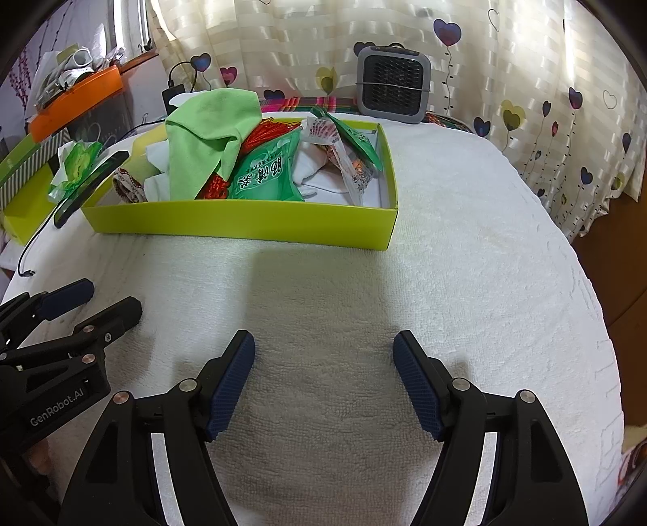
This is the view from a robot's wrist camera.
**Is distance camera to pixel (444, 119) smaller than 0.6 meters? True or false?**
true

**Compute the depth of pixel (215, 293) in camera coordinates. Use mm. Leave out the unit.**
137

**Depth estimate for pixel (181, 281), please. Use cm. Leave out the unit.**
14.2

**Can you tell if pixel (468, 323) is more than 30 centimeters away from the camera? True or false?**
false

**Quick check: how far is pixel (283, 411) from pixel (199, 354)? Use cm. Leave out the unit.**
5.3

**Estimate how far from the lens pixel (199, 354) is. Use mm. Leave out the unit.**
114

